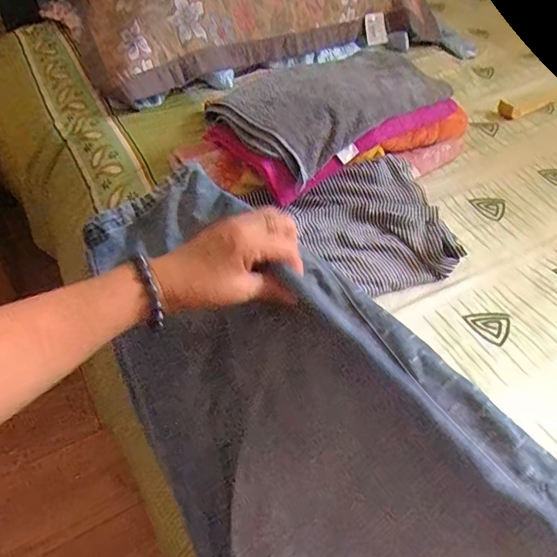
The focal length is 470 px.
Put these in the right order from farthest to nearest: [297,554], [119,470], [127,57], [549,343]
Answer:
[119,470] → [127,57] → [549,343] → [297,554]

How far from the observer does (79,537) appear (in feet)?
2.625

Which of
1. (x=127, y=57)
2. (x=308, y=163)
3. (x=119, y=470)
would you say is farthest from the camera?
(x=119, y=470)

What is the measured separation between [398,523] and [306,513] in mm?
69

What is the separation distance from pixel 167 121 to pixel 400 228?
0.417 meters

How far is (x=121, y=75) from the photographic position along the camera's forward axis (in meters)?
0.673

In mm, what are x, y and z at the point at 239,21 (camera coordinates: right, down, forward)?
(-63, -415, 762)

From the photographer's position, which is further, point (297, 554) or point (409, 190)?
point (409, 190)

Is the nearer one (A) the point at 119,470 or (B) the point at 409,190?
(B) the point at 409,190

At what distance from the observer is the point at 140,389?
476 mm

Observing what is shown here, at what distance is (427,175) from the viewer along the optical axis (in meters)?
0.663

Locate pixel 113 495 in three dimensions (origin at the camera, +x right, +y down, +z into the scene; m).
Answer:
(-0.295, 0.387, 0.842)

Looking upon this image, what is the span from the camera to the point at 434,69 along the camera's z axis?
35.34 inches

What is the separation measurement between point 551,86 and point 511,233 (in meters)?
0.418

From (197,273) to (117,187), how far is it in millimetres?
337

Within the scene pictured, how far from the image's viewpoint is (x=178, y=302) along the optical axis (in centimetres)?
37.2

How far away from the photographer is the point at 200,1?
0.714m

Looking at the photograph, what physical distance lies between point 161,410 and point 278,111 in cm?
36.7

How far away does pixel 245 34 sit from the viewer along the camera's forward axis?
0.774 m

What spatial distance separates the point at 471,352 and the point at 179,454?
0.310 m

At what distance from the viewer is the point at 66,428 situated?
87.6cm

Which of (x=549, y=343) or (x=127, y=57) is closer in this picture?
(x=549, y=343)

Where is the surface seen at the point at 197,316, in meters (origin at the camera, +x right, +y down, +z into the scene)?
(-0.080, 0.038, 0.465)
